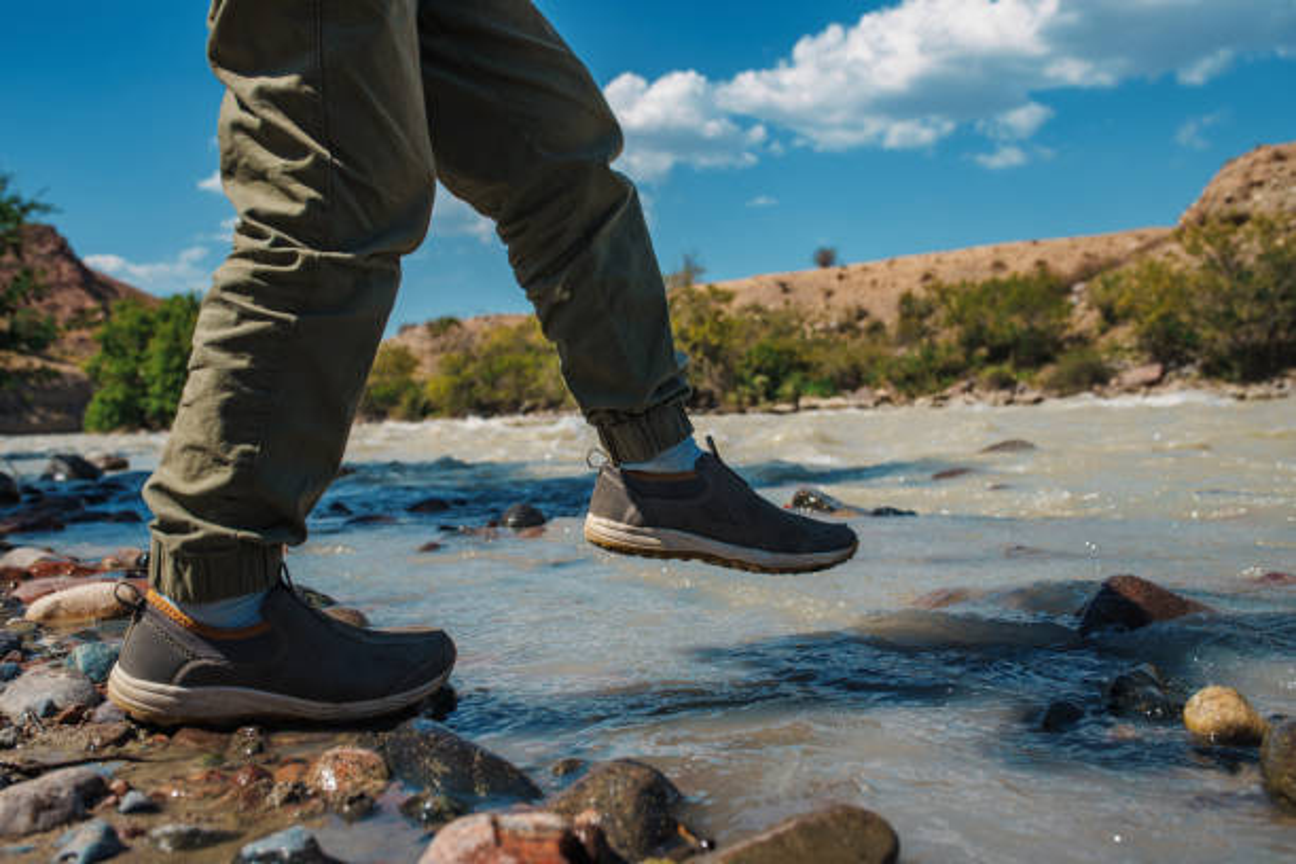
* **larger of pair the elastic pant cuff at pixel (214, 572) and the dark gray sneaker at pixel (270, 668):** the dark gray sneaker
* **width of the dark gray sneaker at pixel (270, 668) in scene:** 12cm
* **the wet rock at pixel (452, 765) major axis length:** 13cm
* **the dark gray sneaker at pixel (270, 668) camera depth:** 111cm
* **the sneaker sole at pixel (244, 702) actual length:** 29cm
* **direct distance the sneaker sole at pixel (244, 702)–the elastic pant cuff at pixel (214, 572):** 12cm
* **line length the wet rock at pixel (452, 765) to the white sock at pixel (225, 610):** 26cm
